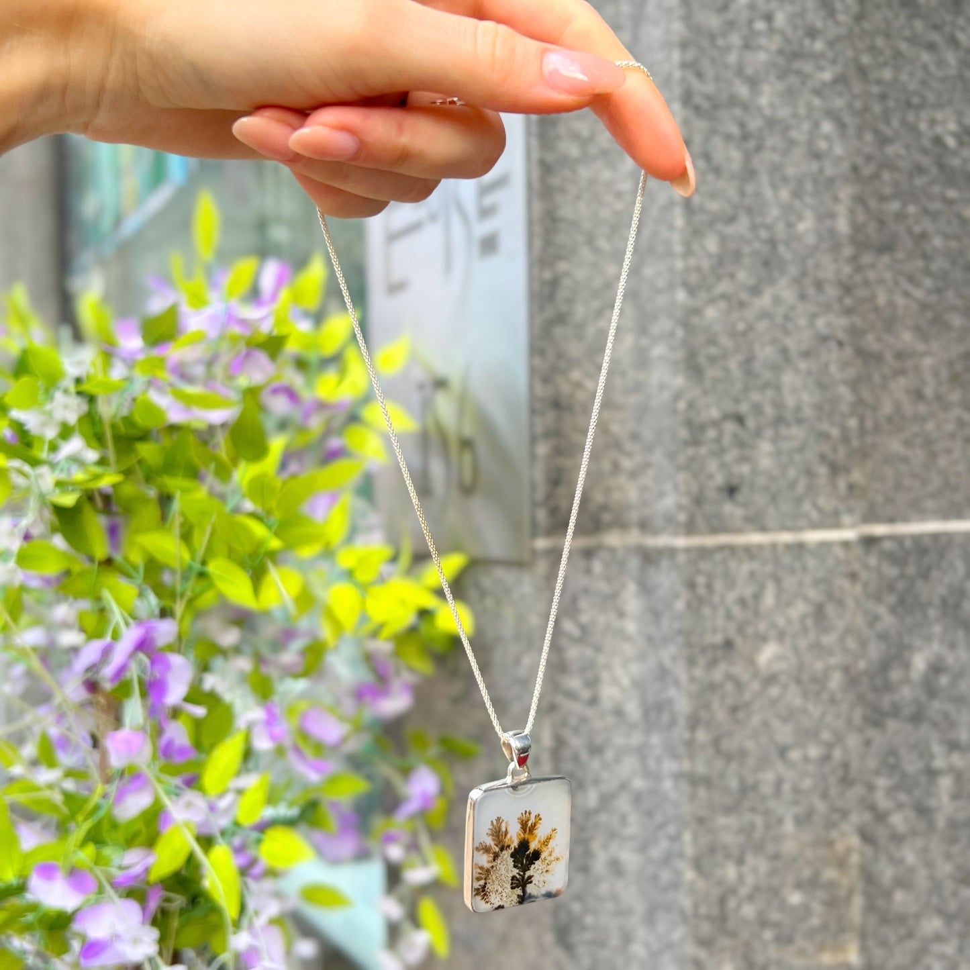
Estimate how far from the lens the square pendant @ (517, 842) is. [centimetres]

32.8 centimeters

Camera distance of the silver necklace chain, in centimetres?

33.1 centimeters

What's the depth of the necklace in this frame, in centimetres?

32.7 centimeters

Does the spot at (172, 819) lie beyond 23 centimeters of the camera? Reply YES or NO.

YES

How far from the camera would you say the spot at (14, 525) is, in centimetres?

35.8 centimeters

